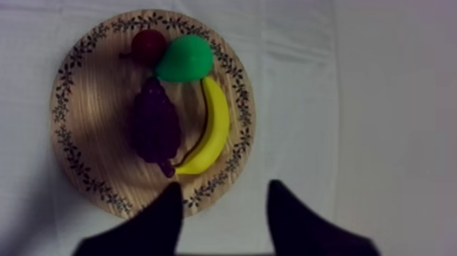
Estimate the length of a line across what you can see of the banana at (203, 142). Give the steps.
Actual span: about 12.1 cm
Edge pixels: (194, 174), (220, 89)
Apparent span = sqrt((220 - 194)^2 + (174 - 89)^2) = 89 px
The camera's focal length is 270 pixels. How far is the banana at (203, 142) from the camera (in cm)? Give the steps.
Depth = focal length * actual span / apparent span = 270 * 12.1 / 89 = 36.7 cm
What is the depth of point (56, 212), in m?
0.275
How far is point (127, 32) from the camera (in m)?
0.314
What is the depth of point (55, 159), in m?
0.278
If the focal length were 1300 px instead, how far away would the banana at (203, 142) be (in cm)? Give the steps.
Depth = focal length * actual span / apparent span = 1300 * 12.1 / 89 = 176.7 cm
